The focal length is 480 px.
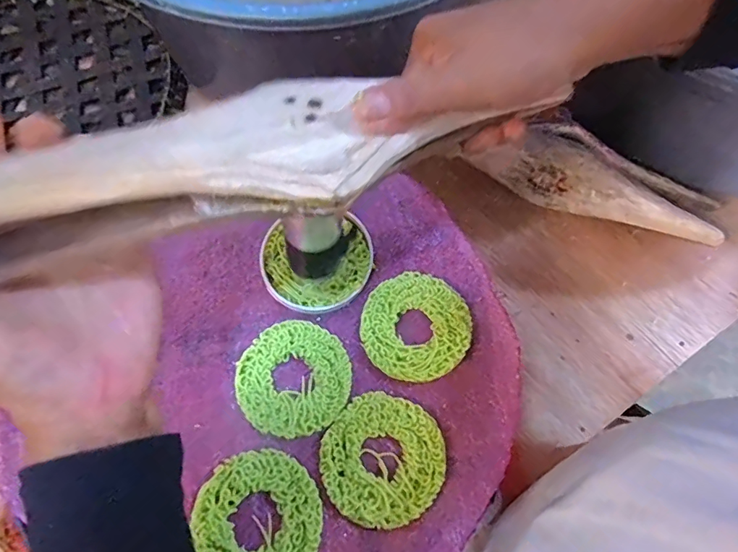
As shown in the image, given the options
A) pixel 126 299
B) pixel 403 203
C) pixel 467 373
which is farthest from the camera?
pixel 403 203

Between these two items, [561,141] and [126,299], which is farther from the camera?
[561,141]

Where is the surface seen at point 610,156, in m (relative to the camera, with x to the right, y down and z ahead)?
(0.216, -0.107, 0.430)

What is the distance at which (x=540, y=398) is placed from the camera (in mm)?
398

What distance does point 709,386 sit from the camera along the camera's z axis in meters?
1.24

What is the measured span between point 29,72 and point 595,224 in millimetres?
638

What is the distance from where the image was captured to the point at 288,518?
0.30m

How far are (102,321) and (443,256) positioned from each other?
24.0 cm

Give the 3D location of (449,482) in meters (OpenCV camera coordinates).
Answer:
(0.052, 0.133, 0.309)

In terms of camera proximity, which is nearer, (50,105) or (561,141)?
(561,141)

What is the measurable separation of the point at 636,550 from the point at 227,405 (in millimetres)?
254

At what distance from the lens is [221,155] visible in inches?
7.73

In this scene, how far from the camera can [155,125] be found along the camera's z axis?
0.638 ft

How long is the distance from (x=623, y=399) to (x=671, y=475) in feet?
0.53

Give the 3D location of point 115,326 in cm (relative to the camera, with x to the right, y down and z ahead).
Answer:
(-12.0, 2.4, 22.7)

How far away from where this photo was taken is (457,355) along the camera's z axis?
1.098ft

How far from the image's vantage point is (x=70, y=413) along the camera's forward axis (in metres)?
0.21

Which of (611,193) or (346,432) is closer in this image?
(346,432)

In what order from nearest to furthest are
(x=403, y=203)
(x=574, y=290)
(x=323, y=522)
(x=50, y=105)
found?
1. (x=323, y=522)
2. (x=403, y=203)
3. (x=574, y=290)
4. (x=50, y=105)

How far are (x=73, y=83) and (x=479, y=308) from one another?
0.51 metres

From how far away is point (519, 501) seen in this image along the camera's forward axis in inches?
14.01

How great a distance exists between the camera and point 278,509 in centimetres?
30.0

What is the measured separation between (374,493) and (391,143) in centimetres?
21.3
